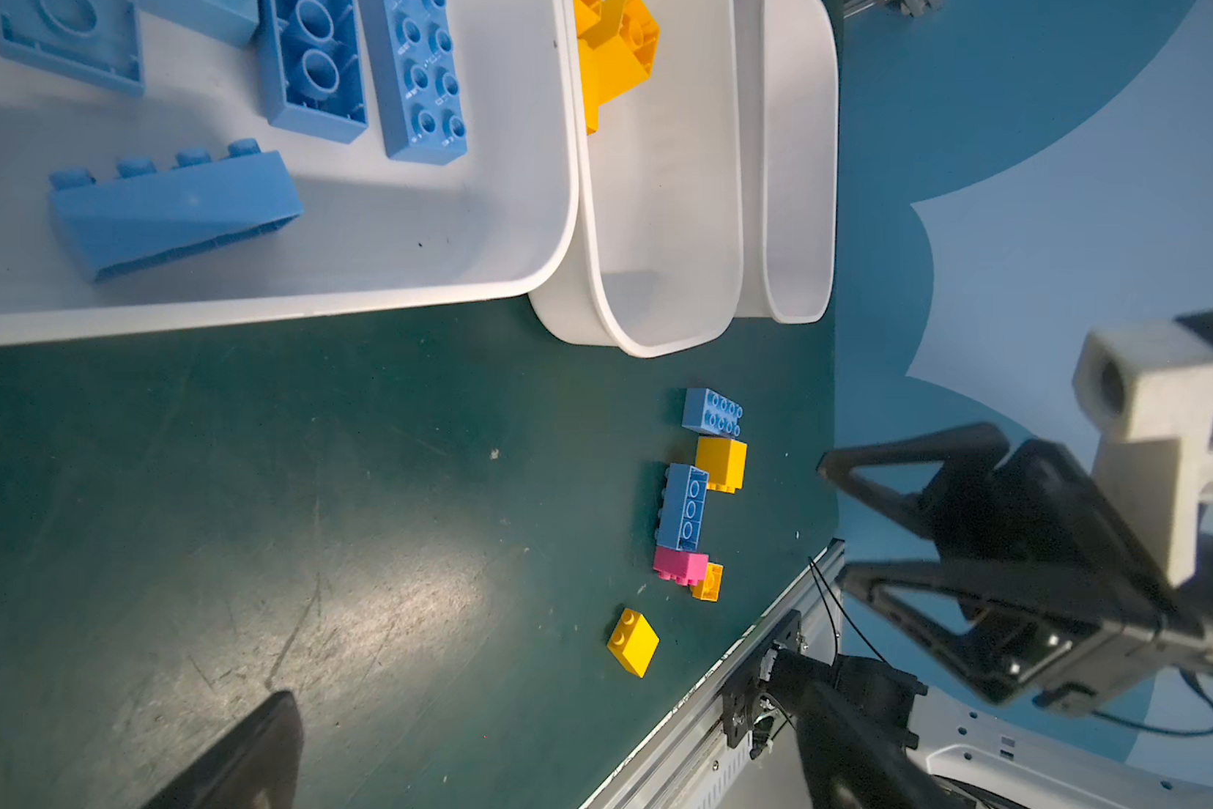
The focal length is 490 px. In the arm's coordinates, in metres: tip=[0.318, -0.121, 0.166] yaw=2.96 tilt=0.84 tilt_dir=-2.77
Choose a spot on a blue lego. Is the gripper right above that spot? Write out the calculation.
Blue lego: pixel (130, 224)
Going straight down, the gripper lands at: (283, 529)
Gap right in the image ~ -0.047 m
Gap up in the image ~ 0.100 m
Image right, in the arm's axes = (cos(yaw), sin(yaw)) = (cos(2.96), sin(2.96)) = (-0.984, 0.181)
Image up, in the arm's axes = (-sin(yaw), cos(yaw)) = (-0.181, -0.984)
Move = gap right * image right + gap up * image up = -0.047 * (-0.984, 0.181) + 0.100 * (-0.181, -0.984) = (0.028, -0.107) m
Goal = tip + move = (0.318, -0.121) + (0.028, -0.107) = (0.346, -0.228) m
Length of the move = sqrt(0.028**2 + (-0.107)**2) = 0.111 m
Lined up (within 0.02 m)? 0.111 >= 0.02, so no
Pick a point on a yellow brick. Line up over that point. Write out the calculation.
Yellow brick: pixel (633, 643)
Going straight down, the gripper lands at: (283, 529)
Gap right in the image ~ 0.232 m
Gap up in the image ~ -0.125 m
Image right, in the arm's axes = (cos(yaw), sin(yaw)) = (cos(2.96), sin(2.96)) = (-0.984, 0.181)
Image up, in the arm's axes = (-sin(yaw), cos(yaw)) = (-0.181, -0.984)
Move = gap right * image right + gap up * image up = 0.232 * (-0.984, 0.181) + (-0.125) * (-0.181, -0.984) = (-0.206, 0.165) m
Goal = tip + move = (0.318, -0.121) + (-0.206, 0.165) = (0.112, 0.044) m
Length of the move = sqrt((-0.206)**2 + 0.165**2) = 0.264 m
Lined up before the move (within 0.02 m)? 0.264 >= 0.02, so no
